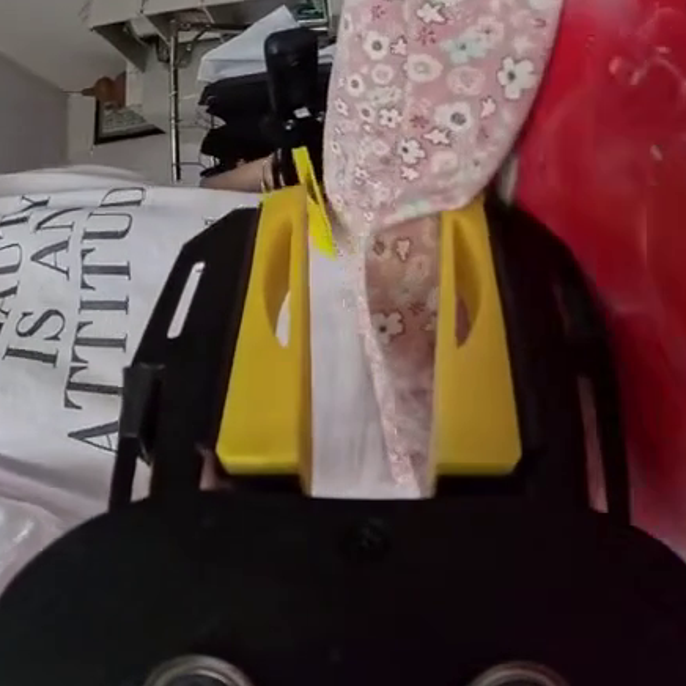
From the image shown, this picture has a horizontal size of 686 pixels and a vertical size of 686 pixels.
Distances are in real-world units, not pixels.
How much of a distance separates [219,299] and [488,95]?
2.81 inches

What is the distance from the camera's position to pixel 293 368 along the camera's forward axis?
0.078 meters

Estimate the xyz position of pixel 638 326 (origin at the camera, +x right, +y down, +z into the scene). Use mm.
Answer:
(52, 0, 70)

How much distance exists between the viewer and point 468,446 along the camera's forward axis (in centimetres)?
6.9

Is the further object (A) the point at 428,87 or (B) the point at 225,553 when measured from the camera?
(A) the point at 428,87

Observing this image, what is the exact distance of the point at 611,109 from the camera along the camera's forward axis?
61 mm

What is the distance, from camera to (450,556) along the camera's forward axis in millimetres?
53

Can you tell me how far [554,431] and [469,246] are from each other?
4.4cm

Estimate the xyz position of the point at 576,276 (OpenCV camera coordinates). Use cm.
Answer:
(4.9, -1.2, 8.5)

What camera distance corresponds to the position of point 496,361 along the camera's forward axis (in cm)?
7.7

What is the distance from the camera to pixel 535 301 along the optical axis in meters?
0.083

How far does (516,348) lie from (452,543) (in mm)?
38

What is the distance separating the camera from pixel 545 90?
0.078 meters

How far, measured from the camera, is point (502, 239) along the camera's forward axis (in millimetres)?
92

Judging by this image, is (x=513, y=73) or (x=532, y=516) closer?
(x=532, y=516)

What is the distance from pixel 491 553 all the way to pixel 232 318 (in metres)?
0.059

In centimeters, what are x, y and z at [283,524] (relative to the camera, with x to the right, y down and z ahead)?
(-0.7, 2.4, 5.6)

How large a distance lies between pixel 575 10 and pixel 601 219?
41 mm

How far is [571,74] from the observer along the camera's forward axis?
68mm

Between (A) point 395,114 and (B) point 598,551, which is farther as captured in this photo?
(A) point 395,114

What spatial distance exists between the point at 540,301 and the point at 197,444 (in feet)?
0.221
